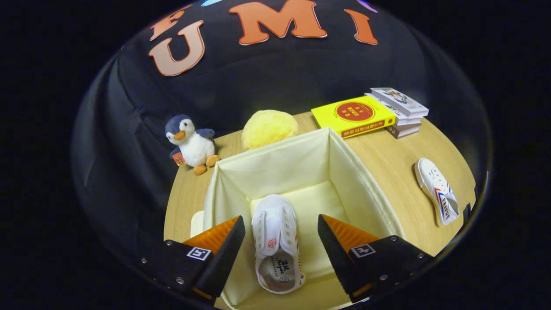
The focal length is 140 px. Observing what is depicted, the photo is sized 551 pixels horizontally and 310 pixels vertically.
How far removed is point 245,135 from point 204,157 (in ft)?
0.627

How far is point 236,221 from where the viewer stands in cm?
13.2

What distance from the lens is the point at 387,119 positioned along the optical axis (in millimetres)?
341

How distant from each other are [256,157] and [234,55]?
54.9 cm

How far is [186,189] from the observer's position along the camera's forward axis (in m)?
0.437

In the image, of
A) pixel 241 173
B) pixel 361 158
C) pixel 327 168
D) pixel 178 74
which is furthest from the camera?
pixel 178 74

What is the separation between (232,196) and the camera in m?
0.235

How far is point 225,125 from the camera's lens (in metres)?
0.702

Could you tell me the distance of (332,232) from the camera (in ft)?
0.323

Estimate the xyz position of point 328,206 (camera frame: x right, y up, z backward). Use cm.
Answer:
(11.0, -12.1, -26.6)

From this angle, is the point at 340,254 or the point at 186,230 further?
the point at 186,230

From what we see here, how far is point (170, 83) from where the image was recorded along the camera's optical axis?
480 millimetres

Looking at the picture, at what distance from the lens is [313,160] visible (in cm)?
25.3

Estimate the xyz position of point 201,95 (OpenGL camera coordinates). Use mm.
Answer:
(-351, 327, -571)

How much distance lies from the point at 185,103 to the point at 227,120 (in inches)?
10.15

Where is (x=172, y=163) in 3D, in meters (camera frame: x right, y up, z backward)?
(-0.658, -0.058, -0.752)

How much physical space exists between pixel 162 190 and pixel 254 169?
2.748 feet

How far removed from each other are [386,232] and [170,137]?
547 millimetres

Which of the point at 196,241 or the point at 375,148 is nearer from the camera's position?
the point at 196,241

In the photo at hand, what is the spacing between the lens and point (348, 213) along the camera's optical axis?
22.6 centimetres

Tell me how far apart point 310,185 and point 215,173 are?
207mm

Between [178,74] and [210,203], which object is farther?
[178,74]

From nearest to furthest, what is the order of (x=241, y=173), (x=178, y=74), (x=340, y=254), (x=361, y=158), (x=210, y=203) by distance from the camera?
(x=340, y=254)
(x=210, y=203)
(x=241, y=173)
(x=361, y=158)
(x=178, y=74)
